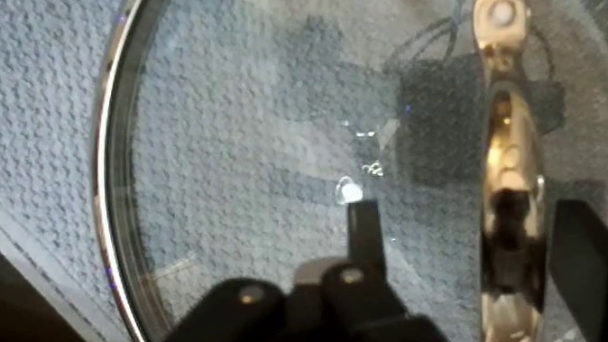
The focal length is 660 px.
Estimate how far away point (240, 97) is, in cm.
21.7
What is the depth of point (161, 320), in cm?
23.3
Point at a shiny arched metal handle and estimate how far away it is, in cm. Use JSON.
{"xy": [511, 180], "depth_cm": 14.8}
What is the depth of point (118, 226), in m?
0.22
